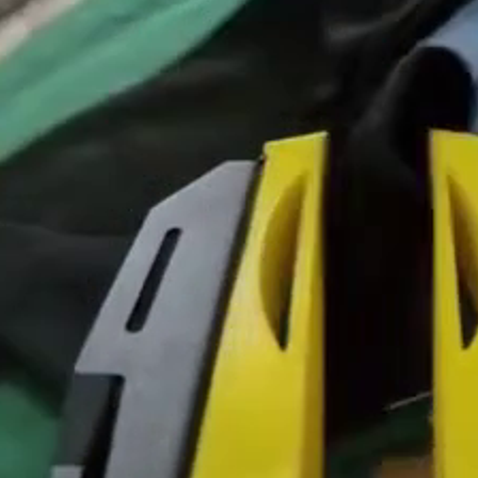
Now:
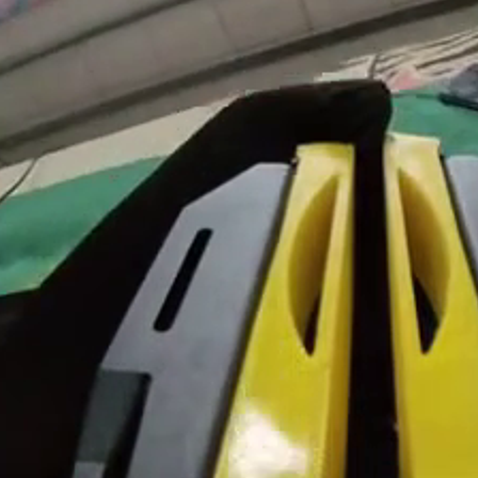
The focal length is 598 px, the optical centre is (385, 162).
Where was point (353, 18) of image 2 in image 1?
out of view
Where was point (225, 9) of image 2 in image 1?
out of view
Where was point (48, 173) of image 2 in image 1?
out of view
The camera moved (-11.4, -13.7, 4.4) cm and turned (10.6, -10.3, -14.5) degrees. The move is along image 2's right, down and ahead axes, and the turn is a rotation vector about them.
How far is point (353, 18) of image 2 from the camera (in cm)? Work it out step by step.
Match in image 1: out of view, so can't triangulate
Depth ~ 178.8 cm
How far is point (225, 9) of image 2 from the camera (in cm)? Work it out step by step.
Match in image 1: out of view, so can't triangulate
Depth ~ 178.2 cm
